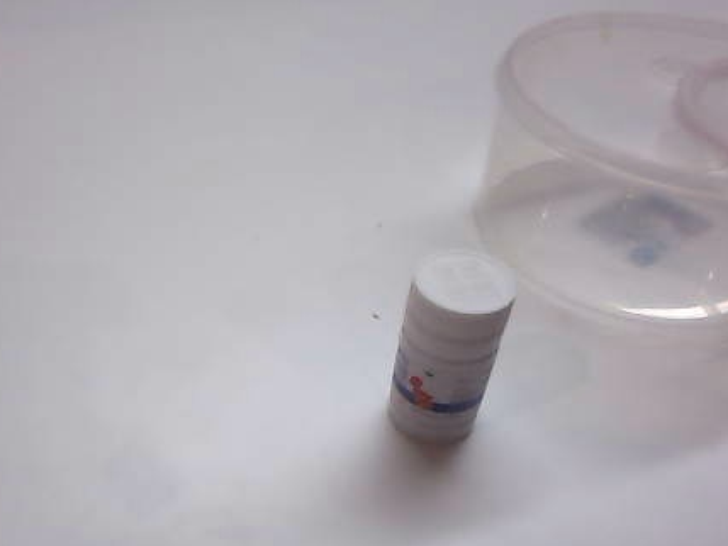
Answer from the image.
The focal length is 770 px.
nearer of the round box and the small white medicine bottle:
small white medicine bottle
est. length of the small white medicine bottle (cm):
7
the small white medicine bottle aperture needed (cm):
3
